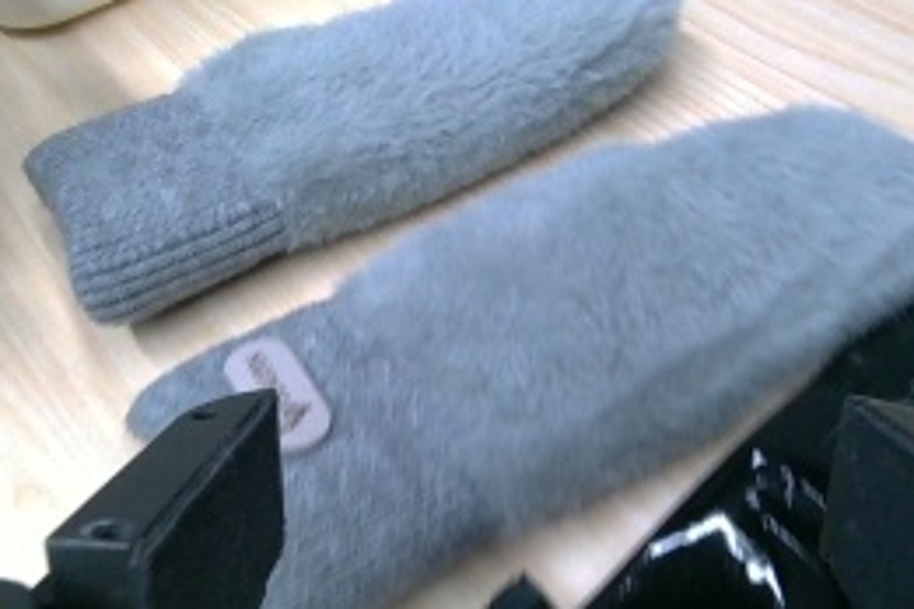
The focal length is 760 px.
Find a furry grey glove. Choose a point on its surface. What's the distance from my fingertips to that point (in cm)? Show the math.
Where the fingertips would meet: pixel (538, 422), depth ≈ 11.2 cm
Furry grey glove: pixel (565, 334), depth ≈ 18.6 cm
Ahead = object depth − fingertip depth = 18.6 − 11.2 = 7.4 cm
Right of the fingertips ≈ 1.2 cm
Down from the fingertips ≈ -1.7 cm
Straight-line distance = √(ahead² + right² + down²) = √(7.4² + 1.2² + (-1.7)²) = 7.7 cm
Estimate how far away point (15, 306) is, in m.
0.24
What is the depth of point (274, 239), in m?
0.23
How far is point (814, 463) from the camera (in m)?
0.18
